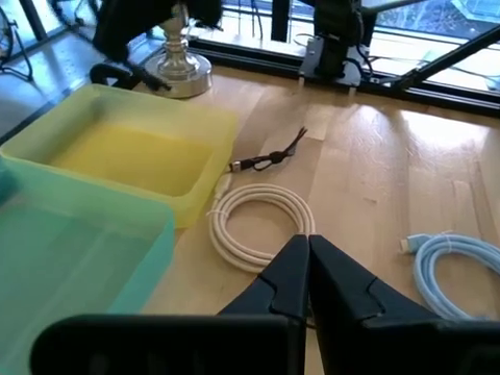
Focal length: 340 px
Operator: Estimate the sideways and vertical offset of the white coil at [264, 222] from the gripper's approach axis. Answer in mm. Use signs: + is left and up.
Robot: (24, -135)
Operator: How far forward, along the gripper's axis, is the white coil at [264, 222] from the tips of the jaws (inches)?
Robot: 12.1
